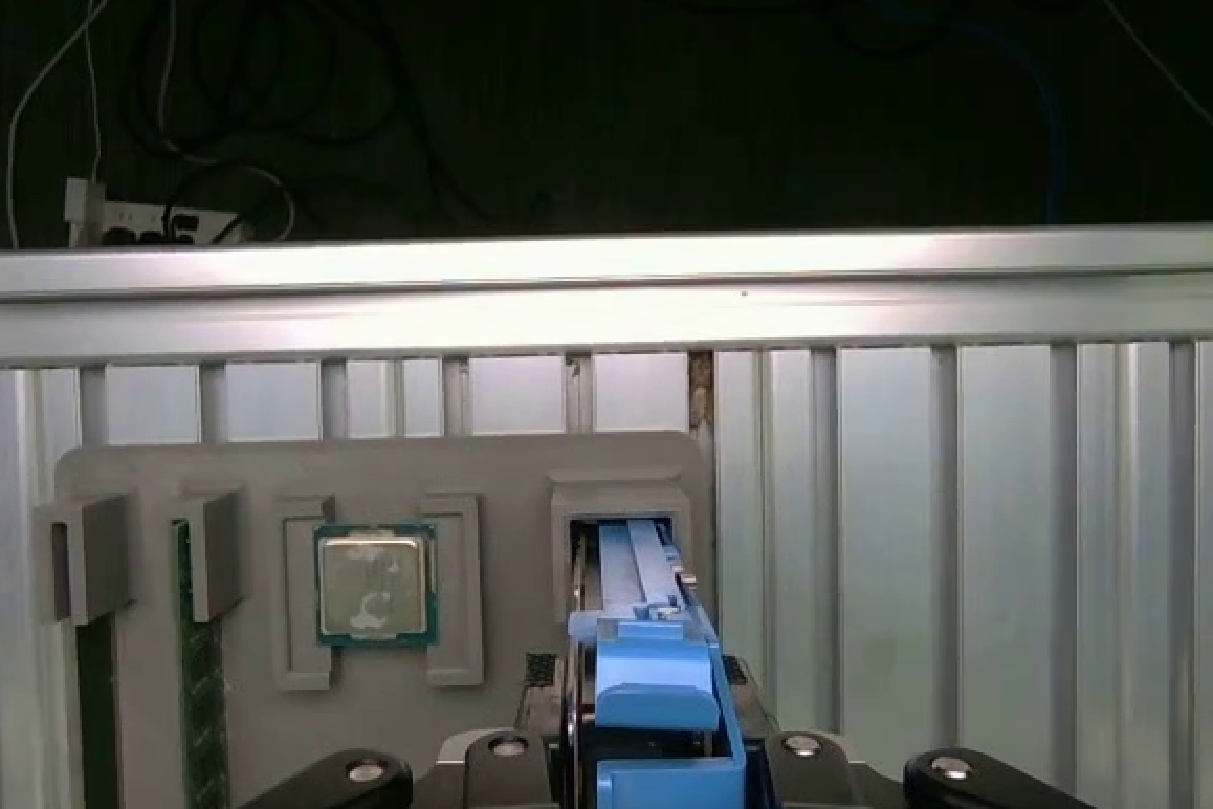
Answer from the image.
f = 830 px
Trimming the image from the top edge downward, which of the white power strip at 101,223 or the processor chip at 376,569 stays visible longer?
Answer: the processor chip
To shift the view from the processor chip at 376,569 toward the white power strip, should the camera pan right or left?
Answer: left
If the white power strip were pushed straight away from the processor chip at 376,569, which way would it move from the camera's view, right or left?
Answer: left
